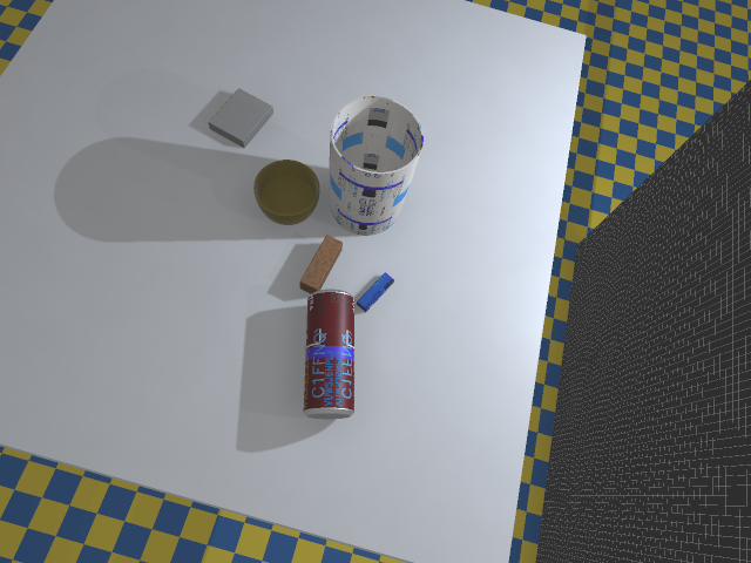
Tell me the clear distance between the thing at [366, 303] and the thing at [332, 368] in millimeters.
9

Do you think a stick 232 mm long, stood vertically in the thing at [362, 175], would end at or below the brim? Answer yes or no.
No.

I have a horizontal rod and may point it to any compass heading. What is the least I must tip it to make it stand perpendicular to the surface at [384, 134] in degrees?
1

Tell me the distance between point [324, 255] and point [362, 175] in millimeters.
125

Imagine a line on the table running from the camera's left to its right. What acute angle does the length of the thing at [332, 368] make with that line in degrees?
89

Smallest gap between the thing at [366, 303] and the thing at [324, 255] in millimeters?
46

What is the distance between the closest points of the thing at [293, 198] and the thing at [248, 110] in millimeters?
57

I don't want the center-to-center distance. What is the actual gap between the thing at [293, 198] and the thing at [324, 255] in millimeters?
37

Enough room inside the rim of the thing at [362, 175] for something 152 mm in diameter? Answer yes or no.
No.

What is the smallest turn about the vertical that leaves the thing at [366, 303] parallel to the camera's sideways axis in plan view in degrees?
49

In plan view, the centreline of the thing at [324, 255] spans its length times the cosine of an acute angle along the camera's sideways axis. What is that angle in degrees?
65

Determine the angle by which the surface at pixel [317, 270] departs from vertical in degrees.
89

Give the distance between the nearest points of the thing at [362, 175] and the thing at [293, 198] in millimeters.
12

